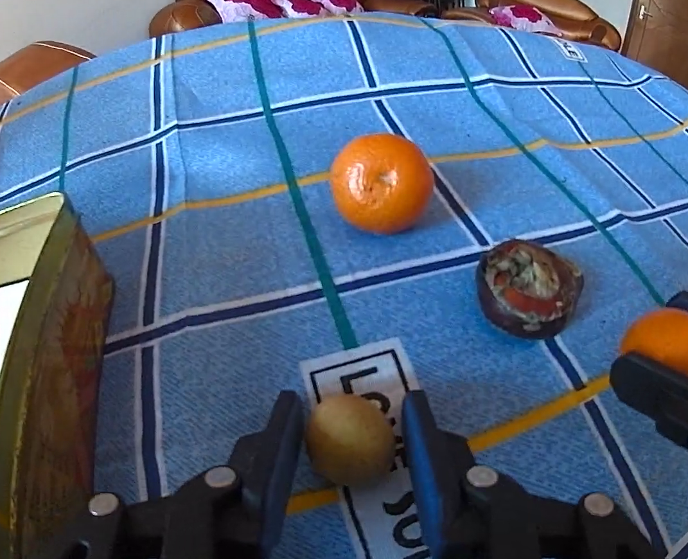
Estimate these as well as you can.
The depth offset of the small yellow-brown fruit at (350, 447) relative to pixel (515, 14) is -2304mm.
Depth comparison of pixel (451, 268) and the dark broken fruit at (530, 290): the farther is pixel (451, 268).
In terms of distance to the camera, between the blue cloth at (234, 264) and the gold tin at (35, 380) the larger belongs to the blue cloth.
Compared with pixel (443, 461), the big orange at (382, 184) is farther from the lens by 80mm.
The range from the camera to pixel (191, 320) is 149mm.
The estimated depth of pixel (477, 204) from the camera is 198mm.
